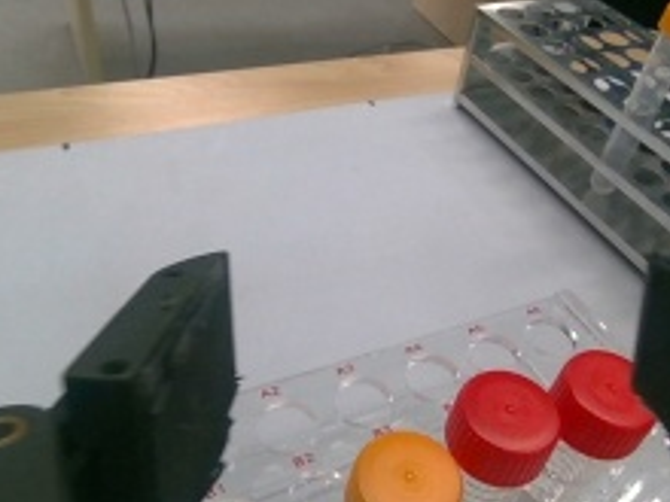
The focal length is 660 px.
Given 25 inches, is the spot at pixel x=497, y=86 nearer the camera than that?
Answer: Yes.
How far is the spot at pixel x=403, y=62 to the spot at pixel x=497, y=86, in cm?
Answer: About 15.3 centimeters.
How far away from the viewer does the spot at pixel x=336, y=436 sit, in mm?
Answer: About 180 millimeters.
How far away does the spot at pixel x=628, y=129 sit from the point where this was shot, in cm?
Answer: About 33.7 centimeters.
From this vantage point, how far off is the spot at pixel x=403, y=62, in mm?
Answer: About 557 millimeters.
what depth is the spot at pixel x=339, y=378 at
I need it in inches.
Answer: About 7.7 inches.
